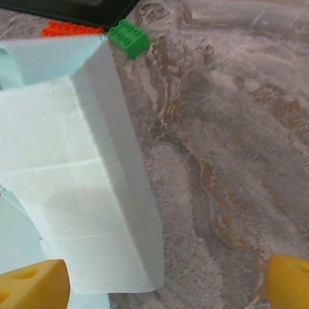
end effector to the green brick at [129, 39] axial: 314 millimetres.
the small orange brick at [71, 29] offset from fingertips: Left by 128 millimetres; up by 62 millimetres; forward by 373 millimetres.
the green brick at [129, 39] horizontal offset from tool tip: Left by 42 millimetres.
